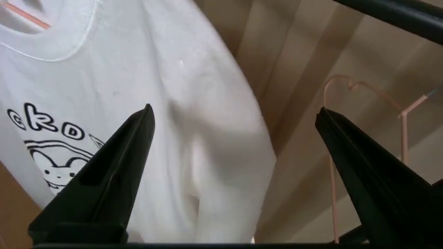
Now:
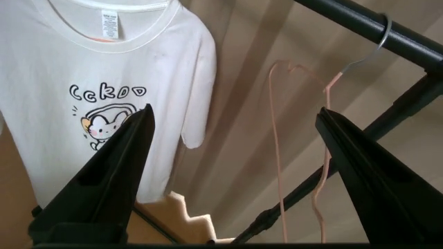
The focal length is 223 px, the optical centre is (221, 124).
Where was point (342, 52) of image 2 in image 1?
[424, 70]
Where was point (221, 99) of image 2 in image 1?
[272, 118]
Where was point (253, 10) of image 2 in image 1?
[313, 26]
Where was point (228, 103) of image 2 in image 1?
[280, 123]
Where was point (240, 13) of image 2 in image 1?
[298, 29]
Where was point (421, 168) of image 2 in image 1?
out of view
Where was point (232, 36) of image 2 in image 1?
[288, 53]
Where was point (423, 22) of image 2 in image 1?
out of view
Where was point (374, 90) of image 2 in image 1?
out of view
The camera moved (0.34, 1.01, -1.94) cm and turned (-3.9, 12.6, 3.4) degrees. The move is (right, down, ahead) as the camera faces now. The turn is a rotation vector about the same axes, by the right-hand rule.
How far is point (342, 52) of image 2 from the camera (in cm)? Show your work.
In image 1: (424, 70)
Lens distortion: small
Without the rotation = (424, 70) rotated by (3.9, -12.6, -3.4) degrees = (348, 54)
Disparity in x = 348 - 342 = 6 px, too small to triangulate
Depth by eye ≈ 45.5 cm
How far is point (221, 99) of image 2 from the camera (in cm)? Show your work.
In image 1: (272, 118)
Lens distortion: small
Without the rotation = (272, 118) rotated by (3.9, -12.6, -3.4) degrees = (221, 102)
Disparity in y = 102 - 99 = 3 px, too small to triangulate
Depth by eye ≈ 71.3 cm
